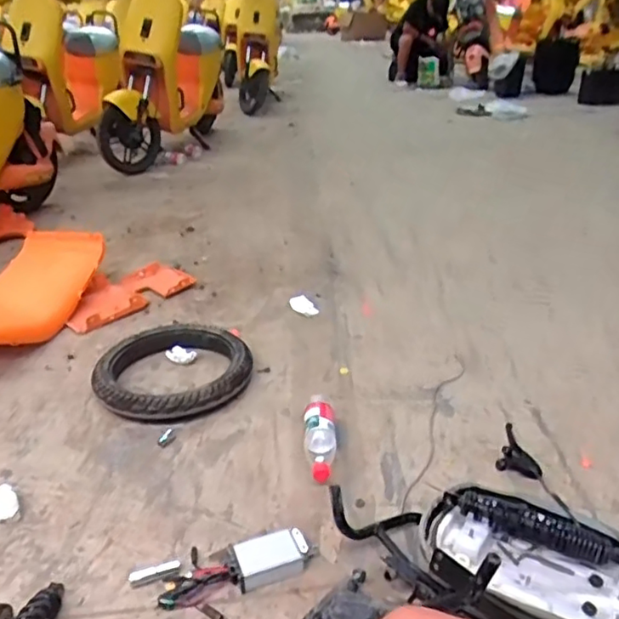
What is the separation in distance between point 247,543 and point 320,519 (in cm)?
14.8

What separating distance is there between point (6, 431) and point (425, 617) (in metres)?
1.152

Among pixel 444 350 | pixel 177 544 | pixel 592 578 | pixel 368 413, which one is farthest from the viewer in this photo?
pixel 444 350

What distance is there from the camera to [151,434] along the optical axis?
4.170ft

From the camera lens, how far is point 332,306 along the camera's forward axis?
1765 mm

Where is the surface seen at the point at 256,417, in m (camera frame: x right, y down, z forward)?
(-0.119, 0.241, 1.337)

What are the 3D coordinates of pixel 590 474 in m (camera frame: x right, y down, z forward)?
(0.539, 0.316, 1.145)

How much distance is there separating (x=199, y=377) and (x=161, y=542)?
1.702 ft

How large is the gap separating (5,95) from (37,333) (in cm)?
92.2

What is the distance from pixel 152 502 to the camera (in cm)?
112.1

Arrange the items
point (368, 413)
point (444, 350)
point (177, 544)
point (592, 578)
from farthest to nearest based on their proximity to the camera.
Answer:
1. point (444, 350)
2. point (368, 413)
3. point (177, 544)
4. point (592, 578)

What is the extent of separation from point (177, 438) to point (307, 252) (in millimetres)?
973

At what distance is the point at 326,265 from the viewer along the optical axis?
197.9 cm

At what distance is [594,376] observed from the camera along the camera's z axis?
139.5 centimetres

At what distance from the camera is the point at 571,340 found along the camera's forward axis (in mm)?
1513

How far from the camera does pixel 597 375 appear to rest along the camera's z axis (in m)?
1.396

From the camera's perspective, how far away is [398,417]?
52.96 inches

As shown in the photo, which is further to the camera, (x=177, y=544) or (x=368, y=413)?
(x=368, y=413)

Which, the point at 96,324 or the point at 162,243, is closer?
the point at 96,324

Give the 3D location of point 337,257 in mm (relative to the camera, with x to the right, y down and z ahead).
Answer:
(93, -176, 2004)

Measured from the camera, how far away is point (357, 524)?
1088 mm

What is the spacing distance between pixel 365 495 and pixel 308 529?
12.9 cm

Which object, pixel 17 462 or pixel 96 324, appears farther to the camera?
pixel 96 324
